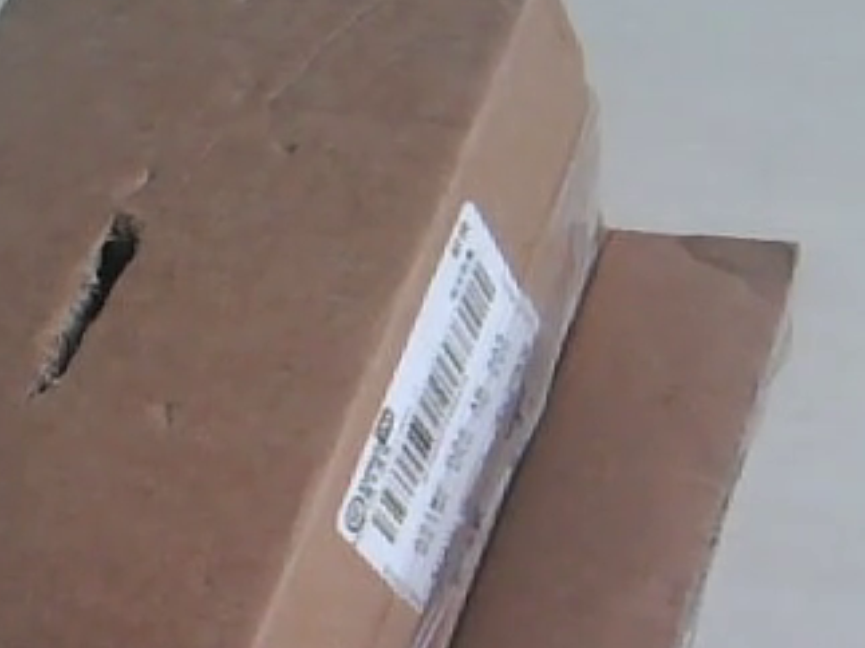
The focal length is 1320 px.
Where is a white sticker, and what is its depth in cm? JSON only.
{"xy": [453, 386], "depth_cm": 27.7}
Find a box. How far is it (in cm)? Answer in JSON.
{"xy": [121, 486], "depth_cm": 25.7}
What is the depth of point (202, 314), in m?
0.268
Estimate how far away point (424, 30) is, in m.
0.281
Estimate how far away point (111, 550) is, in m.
0.251
